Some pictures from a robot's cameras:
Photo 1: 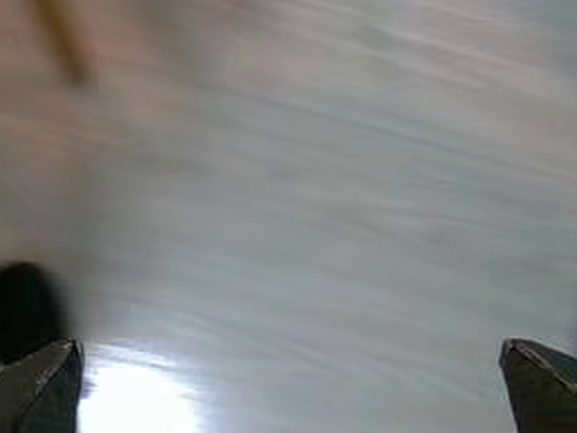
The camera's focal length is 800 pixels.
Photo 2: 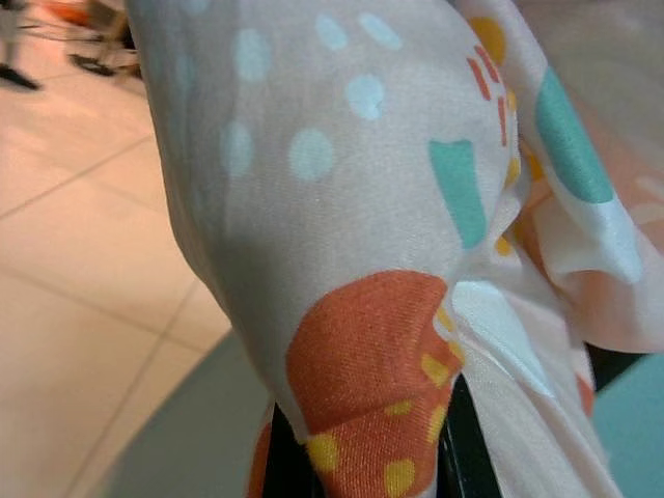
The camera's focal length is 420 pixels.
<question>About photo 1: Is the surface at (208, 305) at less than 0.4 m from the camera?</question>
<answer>no</answer>
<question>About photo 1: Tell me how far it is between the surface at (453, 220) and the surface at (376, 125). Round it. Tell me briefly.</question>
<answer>About 0.10 m apart.</answer>
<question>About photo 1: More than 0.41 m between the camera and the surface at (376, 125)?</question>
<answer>yes</answer>
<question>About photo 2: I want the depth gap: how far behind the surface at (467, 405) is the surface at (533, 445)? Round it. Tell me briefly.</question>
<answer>Roughly 0.04 m.</answer>
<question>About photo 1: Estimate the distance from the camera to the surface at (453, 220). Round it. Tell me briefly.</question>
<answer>The surface at (453, 220) sits about 0.66 m away.</answer>
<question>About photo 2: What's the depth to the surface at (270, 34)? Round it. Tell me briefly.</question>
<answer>Somewhere near 0.07 m.</answer>
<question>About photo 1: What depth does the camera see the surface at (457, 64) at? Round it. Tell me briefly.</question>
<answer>Maybe 0.67 m.</answer>
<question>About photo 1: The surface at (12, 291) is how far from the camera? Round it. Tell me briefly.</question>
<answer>I'd estimate 0.60 m.</answer>
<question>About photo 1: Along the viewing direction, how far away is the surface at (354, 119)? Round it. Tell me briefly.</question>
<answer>Depth: 0.64 m.</answer>
